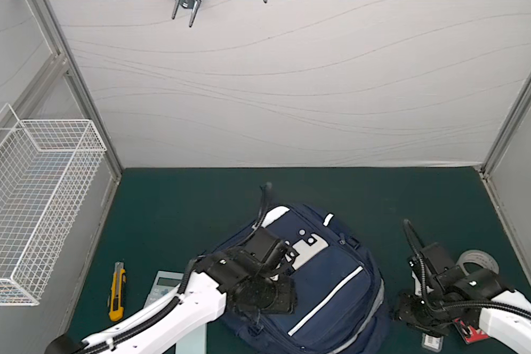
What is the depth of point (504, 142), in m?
1.170
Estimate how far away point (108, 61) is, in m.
0.980
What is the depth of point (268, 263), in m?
0.642
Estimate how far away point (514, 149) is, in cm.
117.5
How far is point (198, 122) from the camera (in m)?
1.119
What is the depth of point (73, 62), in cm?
97.2
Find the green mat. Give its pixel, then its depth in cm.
(140, 199), 120.2 cm
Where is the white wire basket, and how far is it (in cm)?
(35, 176), 78.0 cm
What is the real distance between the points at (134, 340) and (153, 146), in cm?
85.3
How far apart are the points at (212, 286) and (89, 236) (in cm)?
73.8
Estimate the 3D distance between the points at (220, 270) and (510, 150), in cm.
102.5
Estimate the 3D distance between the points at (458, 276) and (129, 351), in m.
0.507
